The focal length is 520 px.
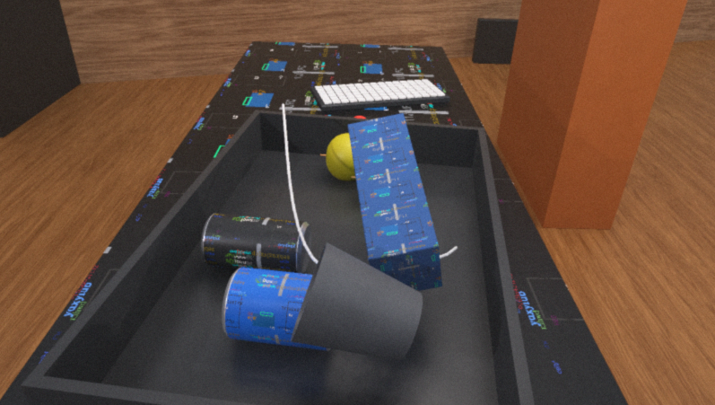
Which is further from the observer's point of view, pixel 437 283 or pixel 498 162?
pixel 498 162

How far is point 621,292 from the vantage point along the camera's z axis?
1.589m

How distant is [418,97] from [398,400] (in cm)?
81.0

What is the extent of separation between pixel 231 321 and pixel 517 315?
27.5 cm

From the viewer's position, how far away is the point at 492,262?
1.941 feet

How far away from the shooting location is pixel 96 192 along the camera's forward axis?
2.021m

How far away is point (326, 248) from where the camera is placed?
44.2cm

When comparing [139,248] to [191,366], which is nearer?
[191,366]

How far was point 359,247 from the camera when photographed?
69.4 cm

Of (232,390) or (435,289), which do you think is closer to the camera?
(232,390)

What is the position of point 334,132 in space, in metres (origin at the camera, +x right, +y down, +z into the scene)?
(-0.041, -0.123, 0.905)

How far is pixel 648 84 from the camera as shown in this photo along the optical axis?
1.600m

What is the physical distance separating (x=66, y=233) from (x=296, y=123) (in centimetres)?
127.3

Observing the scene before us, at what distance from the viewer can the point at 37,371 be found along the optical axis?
0.419 m

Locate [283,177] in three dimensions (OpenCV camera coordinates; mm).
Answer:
(-123, -42, 856)

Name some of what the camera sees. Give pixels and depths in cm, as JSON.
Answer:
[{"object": "keyboard", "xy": [378, 95], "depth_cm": 116.6}, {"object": "box", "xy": [394, 203], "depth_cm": 52.8}, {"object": "can", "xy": [264, 305], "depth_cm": 50.3}]

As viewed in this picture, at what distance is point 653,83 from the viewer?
1.599 metres

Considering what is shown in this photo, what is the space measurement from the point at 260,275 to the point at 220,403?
152 mm
